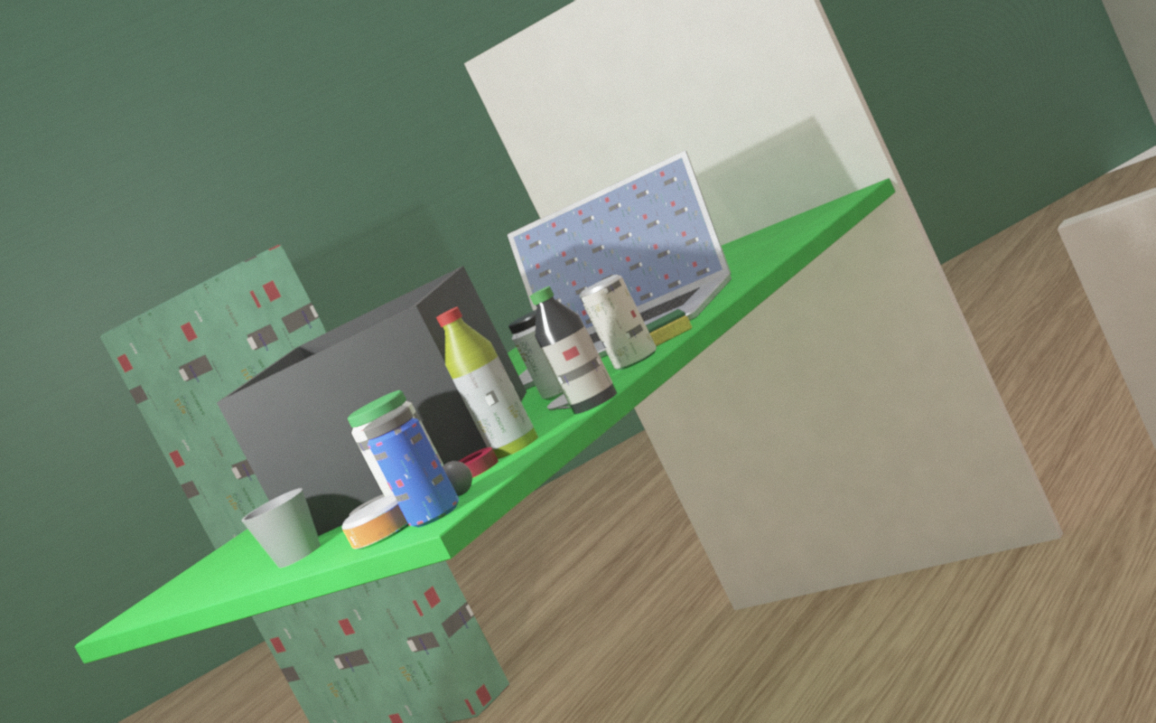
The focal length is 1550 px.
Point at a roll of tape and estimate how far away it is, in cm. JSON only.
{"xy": [480, 461], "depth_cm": 194.0}
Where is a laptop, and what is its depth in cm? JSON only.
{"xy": [630, 242], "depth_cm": 260.0}
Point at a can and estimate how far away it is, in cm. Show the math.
Pixel: (618, 323)
Opposite edges: (598, 282), (638, 362)
Size in pixels = sqrt((638 - 598)^2 + (362 - 282)^2) = 89 px
Physical size ≈ 12.5 cm
Depth = focal length * physical size / size in pixels = 1550 * 12.5 / 89 = 217.7 cm
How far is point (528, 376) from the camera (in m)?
2.48
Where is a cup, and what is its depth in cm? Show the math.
Pixel: (284, 528)
Opposite edges: (260, 542), (311, 517)
Size in pixels = sqrt((311 - 260)^2 + (542 - 517)^2) = 57 px
Physical size ≈ 7.1 cm
Depth = focal length * physical size / size in pixels = 1550 * 7.1 / 57 = 193.1 cm
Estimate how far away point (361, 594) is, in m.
3.55
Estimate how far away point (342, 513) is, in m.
2.06
